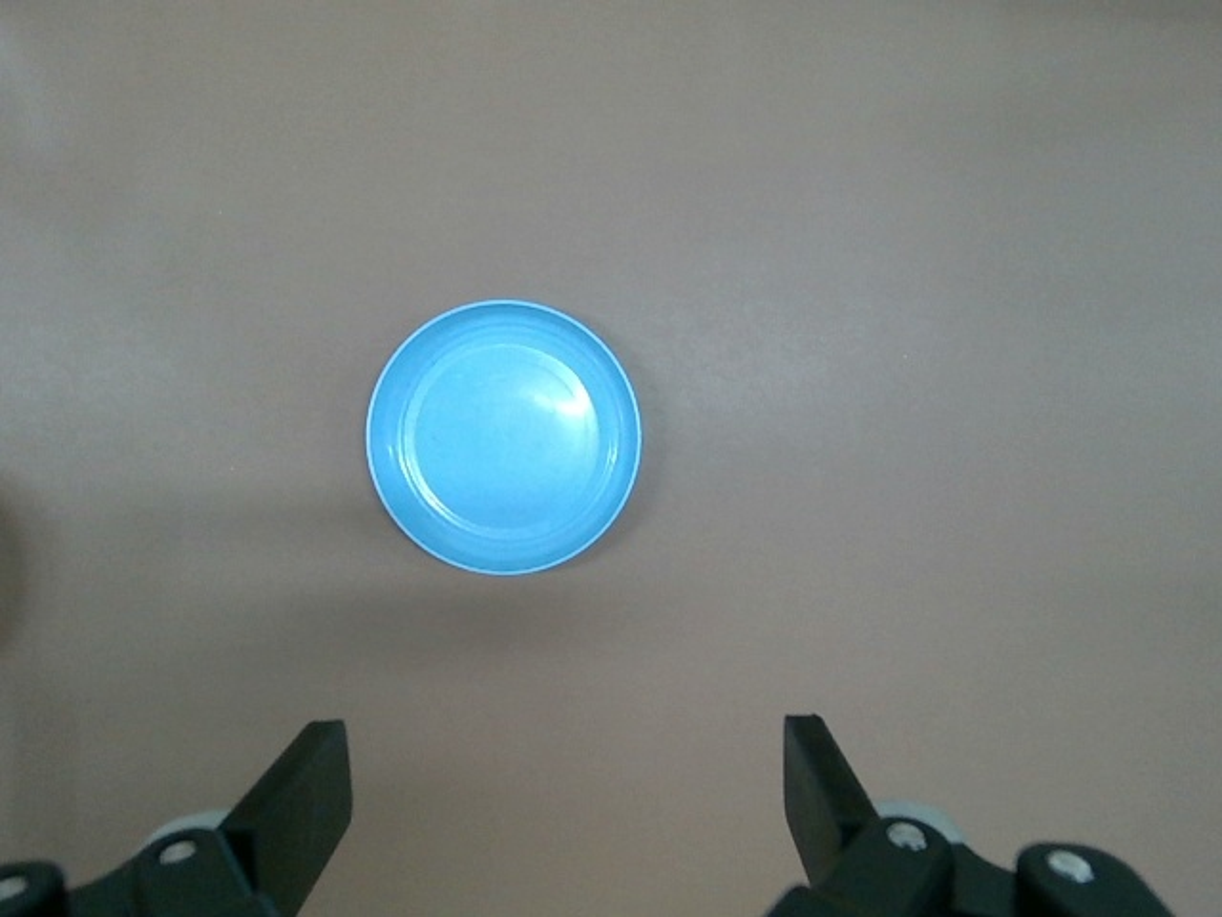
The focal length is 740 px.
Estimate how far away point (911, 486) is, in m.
0.561
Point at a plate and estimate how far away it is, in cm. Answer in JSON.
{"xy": [503, 430], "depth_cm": 54.5}
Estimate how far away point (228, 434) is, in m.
0.549
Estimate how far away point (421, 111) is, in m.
0.541
